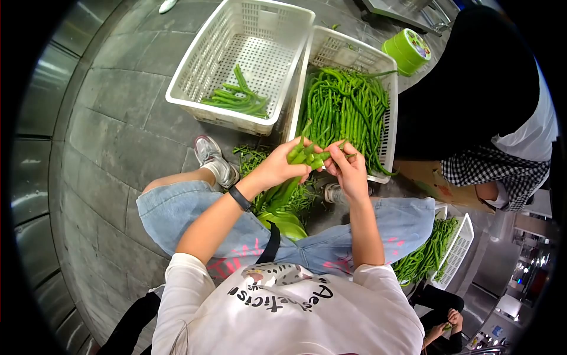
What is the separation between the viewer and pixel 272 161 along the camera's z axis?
0.995ft

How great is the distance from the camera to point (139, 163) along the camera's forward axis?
2.255ft

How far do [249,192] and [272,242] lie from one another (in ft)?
0.620

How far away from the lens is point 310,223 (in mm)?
846

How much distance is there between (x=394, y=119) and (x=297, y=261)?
584 mm

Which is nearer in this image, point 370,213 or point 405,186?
point 370,213

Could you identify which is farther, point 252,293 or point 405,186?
point 405,186

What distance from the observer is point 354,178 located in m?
0.303

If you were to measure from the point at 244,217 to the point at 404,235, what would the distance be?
42.9cm

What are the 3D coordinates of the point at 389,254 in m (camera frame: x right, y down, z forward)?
(0.281, 0.199, 0.418)

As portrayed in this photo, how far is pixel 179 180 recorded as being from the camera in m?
0.371

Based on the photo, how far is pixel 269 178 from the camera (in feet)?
0.992

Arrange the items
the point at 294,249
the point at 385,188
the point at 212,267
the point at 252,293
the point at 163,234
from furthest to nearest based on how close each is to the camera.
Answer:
1. the point at 385,188
2. the point at 294,249
3. the point at 212,267
4. the point at 163,234
5. the point at 252,293

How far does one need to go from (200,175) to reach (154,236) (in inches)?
9.57

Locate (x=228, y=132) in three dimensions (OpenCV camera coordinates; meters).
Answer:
(-0.258, -0.220, 0.741)

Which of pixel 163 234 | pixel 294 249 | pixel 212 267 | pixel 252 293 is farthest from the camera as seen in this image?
pixel 294 249

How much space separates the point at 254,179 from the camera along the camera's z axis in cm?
30.5

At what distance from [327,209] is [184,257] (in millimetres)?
685

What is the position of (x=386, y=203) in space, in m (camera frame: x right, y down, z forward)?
(0.315, 0.068, 0.513)

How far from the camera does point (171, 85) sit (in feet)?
1.399

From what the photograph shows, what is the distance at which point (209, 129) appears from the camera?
0.733 metres

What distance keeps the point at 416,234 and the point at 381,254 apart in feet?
0.454
